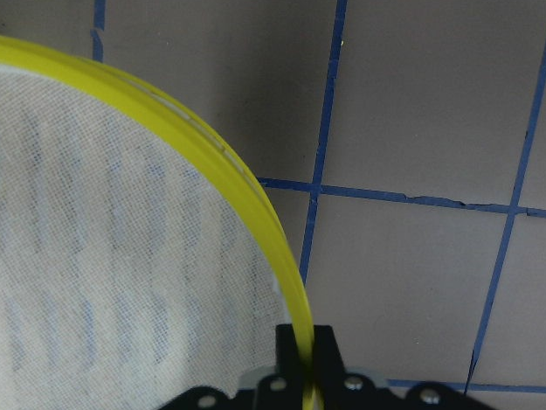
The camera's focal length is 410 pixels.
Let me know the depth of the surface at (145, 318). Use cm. 18.1
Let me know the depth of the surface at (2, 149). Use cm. 16.3
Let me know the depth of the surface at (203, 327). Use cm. 17.8
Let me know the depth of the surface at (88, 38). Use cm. 39.8
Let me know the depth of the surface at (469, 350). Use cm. 51.2
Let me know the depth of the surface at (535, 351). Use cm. 52.1
